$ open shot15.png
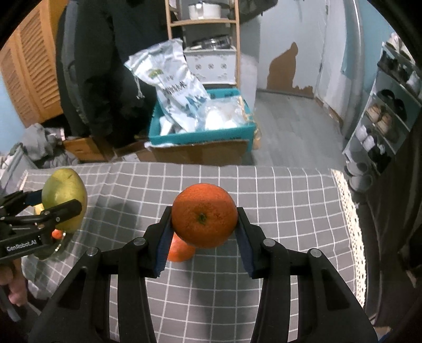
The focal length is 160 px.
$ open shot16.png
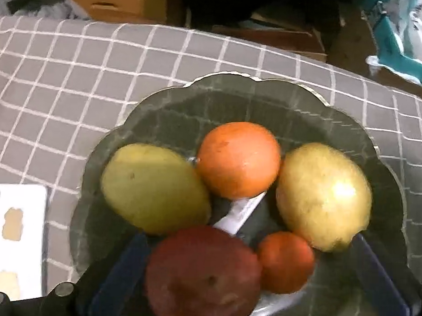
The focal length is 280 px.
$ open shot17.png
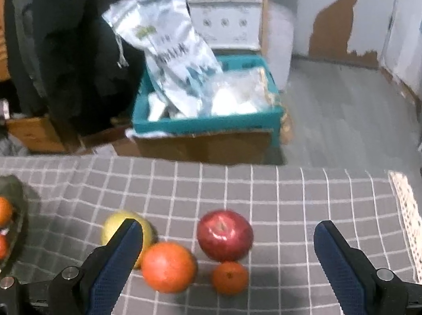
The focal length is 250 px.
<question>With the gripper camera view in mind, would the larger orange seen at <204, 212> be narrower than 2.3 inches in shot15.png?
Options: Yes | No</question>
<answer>Yes</answer>
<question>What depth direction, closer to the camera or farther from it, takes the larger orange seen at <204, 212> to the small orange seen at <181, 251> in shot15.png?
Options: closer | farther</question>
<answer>farther</answer>
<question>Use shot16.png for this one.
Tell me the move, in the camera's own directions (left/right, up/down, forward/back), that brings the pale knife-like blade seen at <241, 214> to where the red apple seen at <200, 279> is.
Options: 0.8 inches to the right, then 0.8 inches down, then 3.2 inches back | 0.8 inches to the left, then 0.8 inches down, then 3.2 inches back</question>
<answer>0.8 inches to the left, then 0.8 inches down, then 3.2 inches back</answer>
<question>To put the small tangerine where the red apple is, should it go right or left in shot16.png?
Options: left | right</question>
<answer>left</answer>
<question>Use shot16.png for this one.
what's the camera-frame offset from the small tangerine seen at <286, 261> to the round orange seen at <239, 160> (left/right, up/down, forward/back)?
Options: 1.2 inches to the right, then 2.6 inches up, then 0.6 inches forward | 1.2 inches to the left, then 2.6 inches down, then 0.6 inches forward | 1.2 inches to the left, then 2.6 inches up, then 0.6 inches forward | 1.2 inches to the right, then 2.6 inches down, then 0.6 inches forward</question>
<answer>1.2 inches to the left, then 2.6 inches up, then 0.6 inches forward</answer>
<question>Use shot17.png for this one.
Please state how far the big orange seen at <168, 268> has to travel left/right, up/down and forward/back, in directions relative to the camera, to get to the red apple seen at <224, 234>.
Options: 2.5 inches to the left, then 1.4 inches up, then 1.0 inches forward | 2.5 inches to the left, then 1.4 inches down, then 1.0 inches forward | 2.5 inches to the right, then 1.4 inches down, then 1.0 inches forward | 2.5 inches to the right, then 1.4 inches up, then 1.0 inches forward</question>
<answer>2.5 inches to the right, then 1.4 inches up, then 1.0 inches forward</answer>
